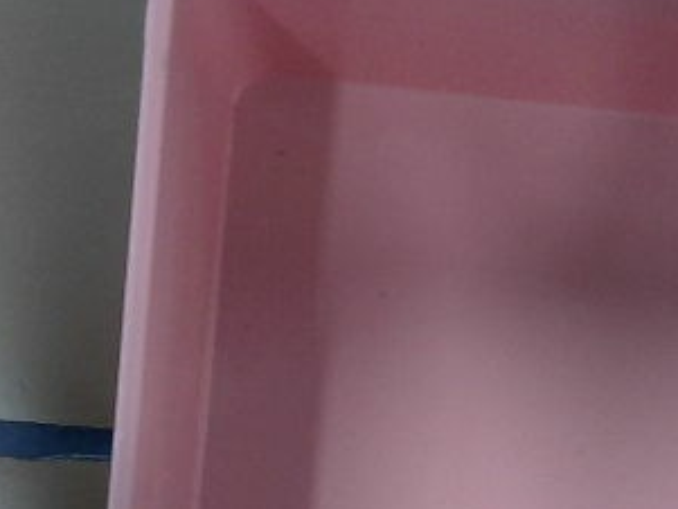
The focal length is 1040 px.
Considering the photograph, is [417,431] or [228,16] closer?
[228,16]

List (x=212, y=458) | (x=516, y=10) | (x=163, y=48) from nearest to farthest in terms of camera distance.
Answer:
(x=163, y=48) < (x=516, y=10) < (x=212, y=458)

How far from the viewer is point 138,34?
0.275 meters

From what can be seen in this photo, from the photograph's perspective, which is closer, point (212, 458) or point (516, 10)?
point (516, 10)

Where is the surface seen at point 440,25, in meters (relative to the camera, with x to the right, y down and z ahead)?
(0.020, -0.046, 0.216)

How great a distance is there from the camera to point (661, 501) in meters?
0.283

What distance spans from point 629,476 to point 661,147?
0.290ft

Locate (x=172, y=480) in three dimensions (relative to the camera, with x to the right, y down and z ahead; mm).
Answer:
(-36, 50, 225)

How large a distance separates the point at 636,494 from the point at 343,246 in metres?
0.104

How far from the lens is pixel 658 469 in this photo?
28.3 centimetres

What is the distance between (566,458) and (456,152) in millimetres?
87

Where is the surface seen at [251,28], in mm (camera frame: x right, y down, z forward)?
(-19, -48, 226)

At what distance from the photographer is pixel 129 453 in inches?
6.80

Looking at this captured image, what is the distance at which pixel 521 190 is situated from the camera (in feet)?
0.912

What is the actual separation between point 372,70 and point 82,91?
7.7 centimetres

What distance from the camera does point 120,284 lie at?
27.5 centimetres

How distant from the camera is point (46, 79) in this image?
0.899ft

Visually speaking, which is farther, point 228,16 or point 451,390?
point 451,390

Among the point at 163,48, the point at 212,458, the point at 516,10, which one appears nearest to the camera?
the point at 163,48

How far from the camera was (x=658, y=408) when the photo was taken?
0.926 ft

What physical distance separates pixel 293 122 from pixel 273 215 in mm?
24

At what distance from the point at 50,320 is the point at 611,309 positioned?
149mm

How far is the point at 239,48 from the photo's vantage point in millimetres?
239
